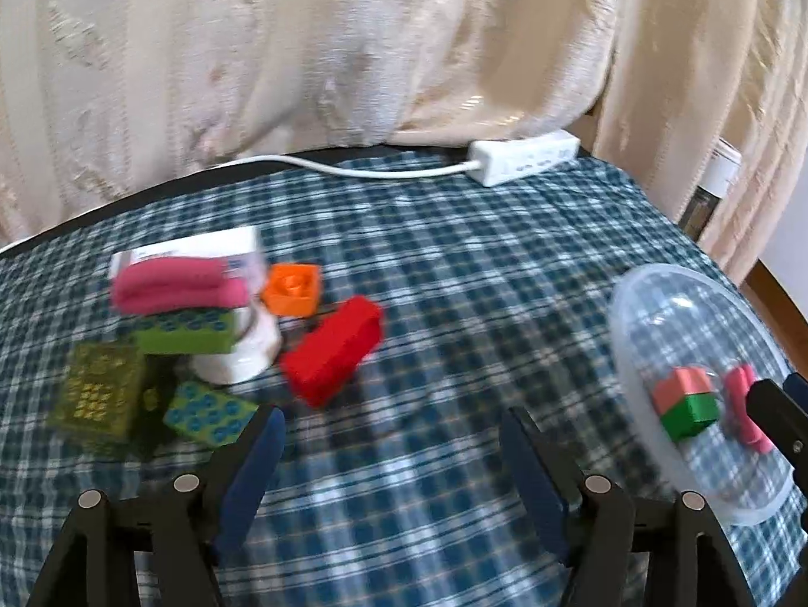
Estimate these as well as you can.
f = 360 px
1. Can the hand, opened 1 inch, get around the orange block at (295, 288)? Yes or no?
No.
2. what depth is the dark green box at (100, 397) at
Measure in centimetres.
15.3 centimetres.
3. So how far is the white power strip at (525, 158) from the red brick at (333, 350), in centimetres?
32.7 centimetres.
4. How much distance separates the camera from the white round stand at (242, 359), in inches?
8.0 inches.
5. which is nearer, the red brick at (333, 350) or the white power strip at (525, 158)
The red brick.
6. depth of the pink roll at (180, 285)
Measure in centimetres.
17.4 centimetres.
